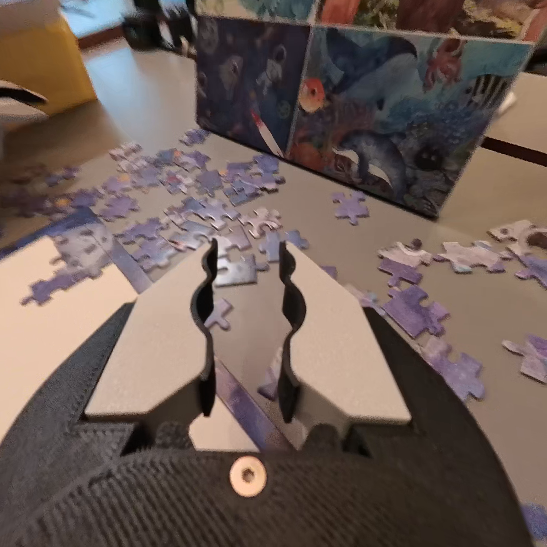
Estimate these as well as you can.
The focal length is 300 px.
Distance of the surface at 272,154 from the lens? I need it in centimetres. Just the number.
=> 31.8
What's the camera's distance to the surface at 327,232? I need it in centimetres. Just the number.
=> 24.7
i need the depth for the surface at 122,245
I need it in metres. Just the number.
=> 0.252
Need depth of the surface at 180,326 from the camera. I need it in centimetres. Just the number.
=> 8.3
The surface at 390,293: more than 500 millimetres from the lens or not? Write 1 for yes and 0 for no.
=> 0
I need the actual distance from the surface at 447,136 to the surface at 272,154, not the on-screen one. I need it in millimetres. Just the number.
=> 162
